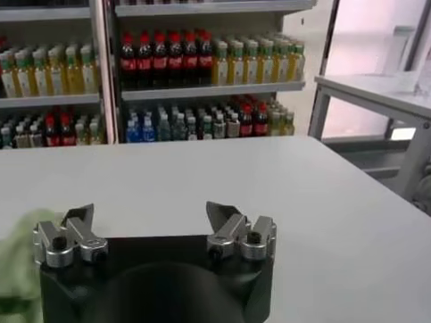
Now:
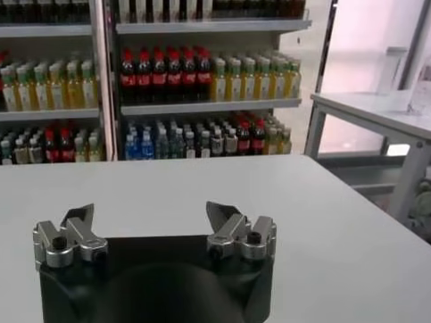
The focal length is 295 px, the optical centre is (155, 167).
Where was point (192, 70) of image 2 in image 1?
[193, 53]
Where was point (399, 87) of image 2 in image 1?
[405, 68]
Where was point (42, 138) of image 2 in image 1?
[42, 125]
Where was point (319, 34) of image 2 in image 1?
[324, 14]
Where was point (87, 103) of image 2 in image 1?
[86, 89]
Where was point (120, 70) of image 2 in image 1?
[120, 55]
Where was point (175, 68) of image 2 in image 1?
[176, 51]
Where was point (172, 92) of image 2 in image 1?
[173, 76]
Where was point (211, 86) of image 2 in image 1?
[212, 70]
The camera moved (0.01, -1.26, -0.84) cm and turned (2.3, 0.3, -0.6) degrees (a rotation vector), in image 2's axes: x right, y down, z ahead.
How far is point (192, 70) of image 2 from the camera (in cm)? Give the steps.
Match in image 1: (193, 53)
Lens distortion: small
Without the rotation = (193, 53) rotated by (-2.3, -0.3, 0.6) degrees = (192, 67)
Disparity in y = 67 − 70 = -3 px, too small to triangulate
Depth ≈ 139.9 cm
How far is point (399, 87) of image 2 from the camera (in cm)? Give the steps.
Match in image 1: (405, 68)
Lens distortion: small
Without the rotation = (405, 68) rotated by (-2.3, -0.3, 0.6) degrees = (400, 84)
Disparity in y = 84 − 87 = -3 px, too small to triangulate
Depth ≈ 219.6 cm
